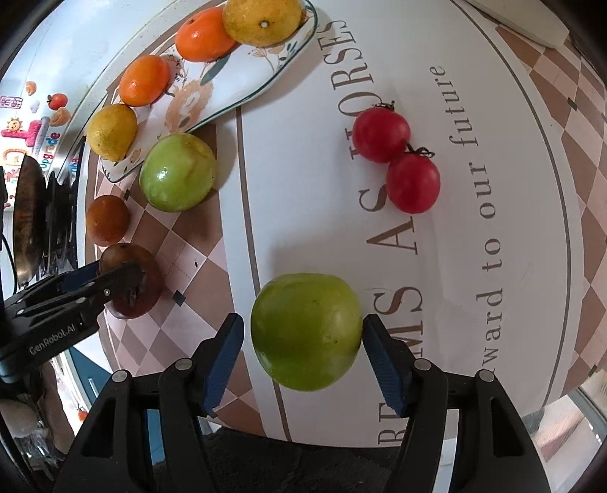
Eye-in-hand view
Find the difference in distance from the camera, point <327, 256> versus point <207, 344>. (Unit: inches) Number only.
2.0
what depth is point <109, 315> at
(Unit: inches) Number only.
9.6
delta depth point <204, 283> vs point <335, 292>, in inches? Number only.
2.6
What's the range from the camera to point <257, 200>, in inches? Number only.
5.9
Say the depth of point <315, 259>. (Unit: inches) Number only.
5.5
